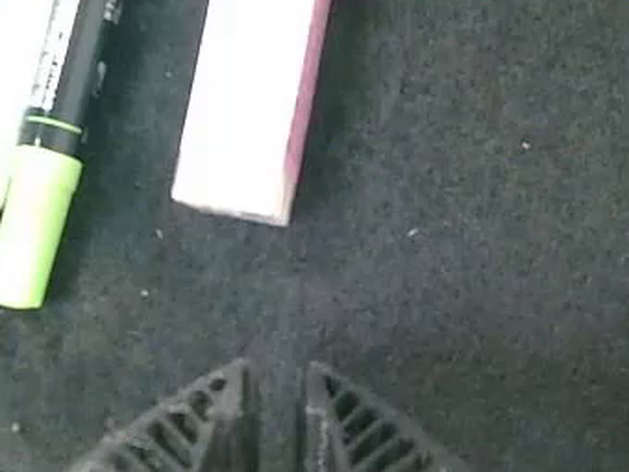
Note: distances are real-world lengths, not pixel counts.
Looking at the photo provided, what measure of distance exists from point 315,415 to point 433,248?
0.04m

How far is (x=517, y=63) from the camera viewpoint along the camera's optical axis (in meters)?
0.15

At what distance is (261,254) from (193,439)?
0.04 metres

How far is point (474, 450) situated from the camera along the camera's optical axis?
0.14 meters

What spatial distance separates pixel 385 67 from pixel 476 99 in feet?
0.06

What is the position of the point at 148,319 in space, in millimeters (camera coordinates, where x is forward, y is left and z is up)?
(146, 29, -15)

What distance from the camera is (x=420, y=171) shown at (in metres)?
0.15

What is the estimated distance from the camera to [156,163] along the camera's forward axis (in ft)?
0.49

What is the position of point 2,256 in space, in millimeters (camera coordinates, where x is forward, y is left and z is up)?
(140, 52, -3)

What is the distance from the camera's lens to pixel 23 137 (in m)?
0.14

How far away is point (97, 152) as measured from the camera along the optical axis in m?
0.15

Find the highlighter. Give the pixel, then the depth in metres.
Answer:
[34, 226], 0.140 metres

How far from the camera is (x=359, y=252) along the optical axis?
14.5 cm

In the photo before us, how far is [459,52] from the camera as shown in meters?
0.15
